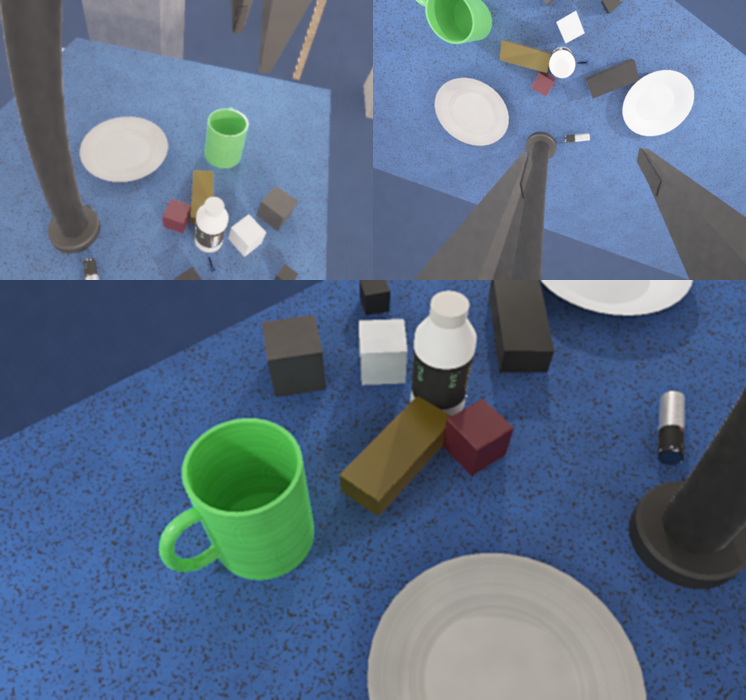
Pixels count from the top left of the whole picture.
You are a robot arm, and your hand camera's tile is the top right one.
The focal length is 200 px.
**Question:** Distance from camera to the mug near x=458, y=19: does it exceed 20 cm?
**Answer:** yes

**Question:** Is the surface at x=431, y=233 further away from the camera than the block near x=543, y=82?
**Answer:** yes

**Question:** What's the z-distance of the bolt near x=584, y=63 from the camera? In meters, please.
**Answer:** Relative to the camera, the bolt near x=584, y=63 sits at a depth of 0.464 m.

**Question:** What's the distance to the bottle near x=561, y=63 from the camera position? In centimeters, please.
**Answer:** The bottle near x=561, y=63 lies at roughly 36.2 cm from the camera.

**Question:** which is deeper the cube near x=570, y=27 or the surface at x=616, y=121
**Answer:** Between the cube near x=570, y=27 and the surface at x=616, y=121, the object deeper in the scene is the surface at x=616, y=121.

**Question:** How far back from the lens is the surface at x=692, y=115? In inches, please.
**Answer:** The surface at x=692, y=115 appears at a camera distance of 21.0 in.

